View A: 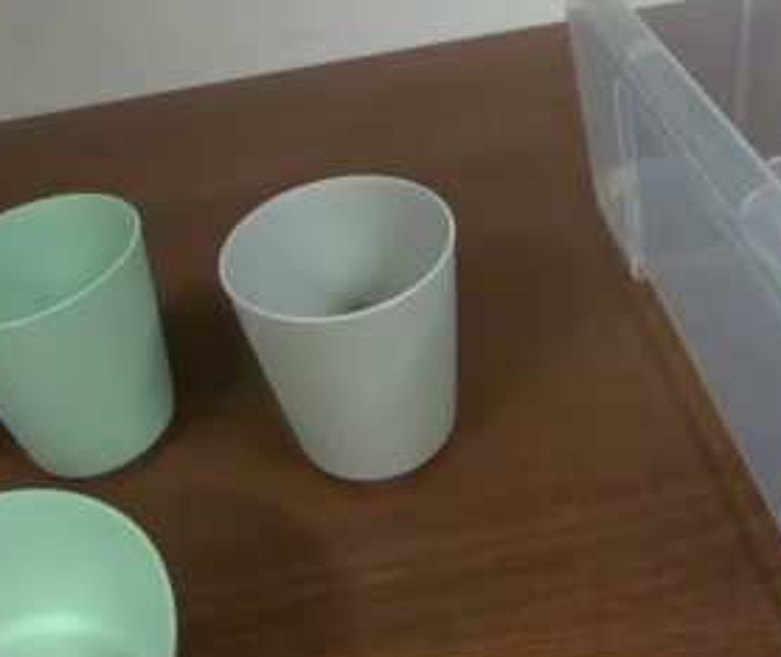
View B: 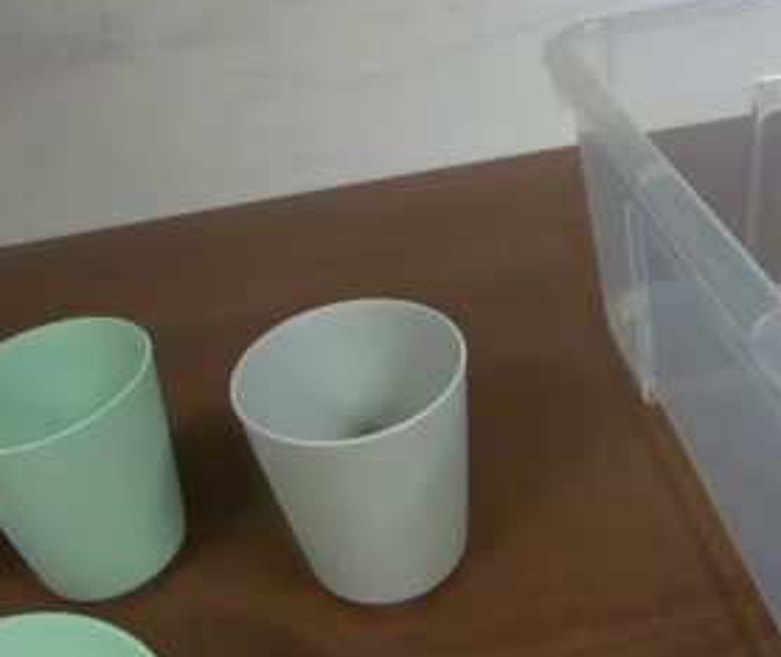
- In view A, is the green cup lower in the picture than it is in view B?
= no
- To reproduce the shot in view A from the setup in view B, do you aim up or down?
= down
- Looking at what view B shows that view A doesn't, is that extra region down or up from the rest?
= up
